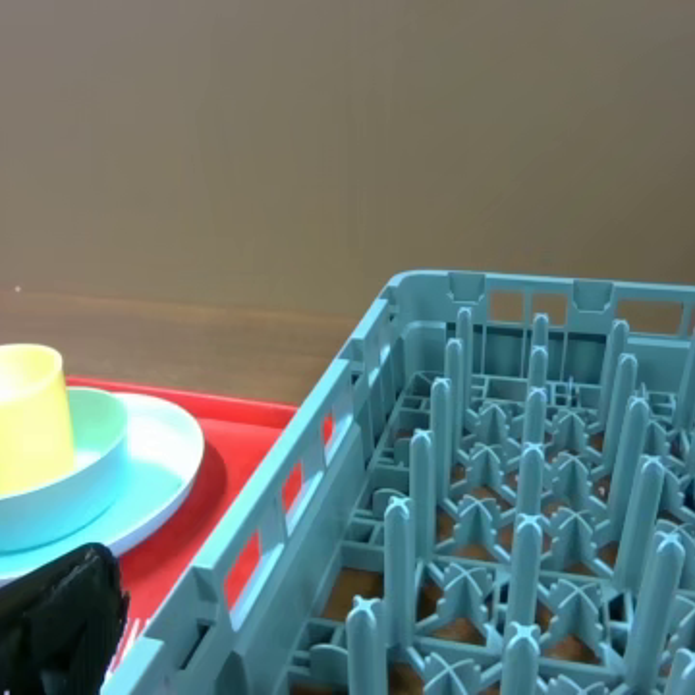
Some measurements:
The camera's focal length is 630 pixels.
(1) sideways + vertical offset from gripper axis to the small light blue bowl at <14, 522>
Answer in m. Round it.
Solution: Move the gripper 0.21 m to the left and 0.14 m down.
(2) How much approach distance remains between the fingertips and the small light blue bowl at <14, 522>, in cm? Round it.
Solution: Estimated 18 cm.
